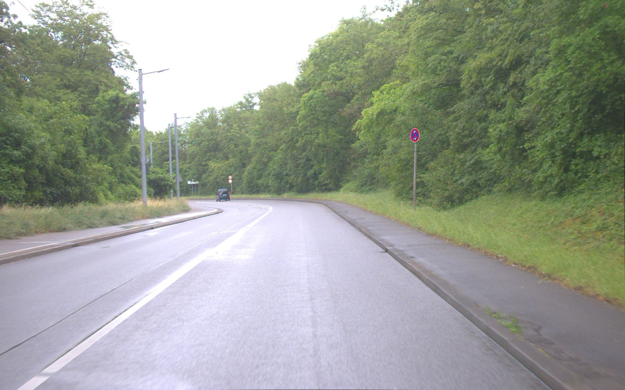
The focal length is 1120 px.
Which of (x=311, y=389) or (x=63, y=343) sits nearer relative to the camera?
(x=311, y=389)

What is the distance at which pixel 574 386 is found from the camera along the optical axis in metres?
7.66

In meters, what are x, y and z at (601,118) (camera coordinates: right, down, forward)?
(7.14, -1.77, 27.33)

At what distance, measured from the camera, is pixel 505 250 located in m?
18.5

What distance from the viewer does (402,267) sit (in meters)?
18.7

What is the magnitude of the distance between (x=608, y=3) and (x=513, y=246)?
686 centimetres

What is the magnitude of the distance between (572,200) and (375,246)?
6251 mm

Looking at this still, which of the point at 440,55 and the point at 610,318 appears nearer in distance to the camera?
the point at 610,318

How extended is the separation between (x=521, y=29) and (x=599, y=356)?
23812 mm

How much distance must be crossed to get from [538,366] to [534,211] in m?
21.6

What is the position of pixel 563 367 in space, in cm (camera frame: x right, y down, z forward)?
(192, 133, 843)

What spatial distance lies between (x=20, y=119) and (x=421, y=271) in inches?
1243

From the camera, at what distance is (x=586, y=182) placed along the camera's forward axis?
28.1 metres

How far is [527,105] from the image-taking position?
3278 cm

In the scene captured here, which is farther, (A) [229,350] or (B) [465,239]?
(B) [465,239]

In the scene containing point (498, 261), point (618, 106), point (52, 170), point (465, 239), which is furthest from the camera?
point (52, 170)

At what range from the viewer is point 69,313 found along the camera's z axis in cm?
1297

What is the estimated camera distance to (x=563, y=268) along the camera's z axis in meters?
14.4

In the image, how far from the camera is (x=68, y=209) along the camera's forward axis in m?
43.6

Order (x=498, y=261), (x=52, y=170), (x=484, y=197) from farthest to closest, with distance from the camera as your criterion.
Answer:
(x=52, y=170) → (x=484, y=197) → (x=498, y=261)

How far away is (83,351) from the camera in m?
9.93

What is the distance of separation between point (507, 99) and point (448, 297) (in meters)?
24.6

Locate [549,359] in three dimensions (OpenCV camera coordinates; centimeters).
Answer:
(186, 131, 867)
